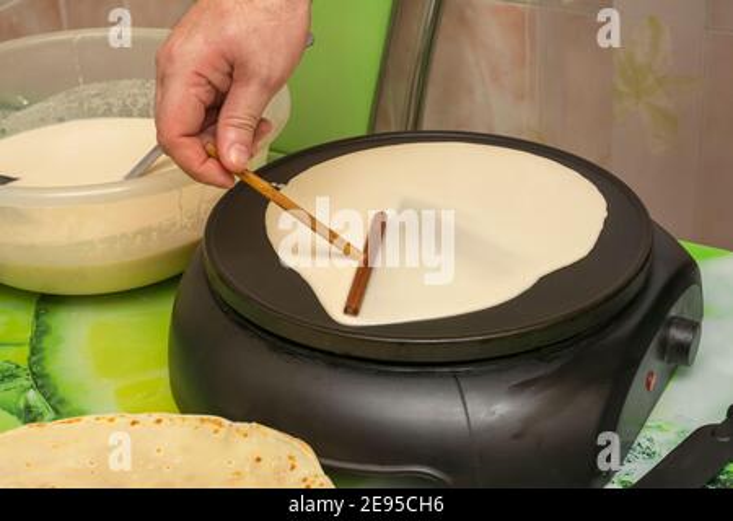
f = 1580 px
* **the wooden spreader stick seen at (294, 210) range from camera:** 109.5 centimeters
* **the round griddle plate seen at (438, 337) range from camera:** 97.6 centimeters
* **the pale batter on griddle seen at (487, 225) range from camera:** 111.1 centimeters
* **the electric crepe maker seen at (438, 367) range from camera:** 98.2 centimeters
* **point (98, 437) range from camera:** 105.6 centimeters
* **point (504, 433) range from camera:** 97.6 centimeters
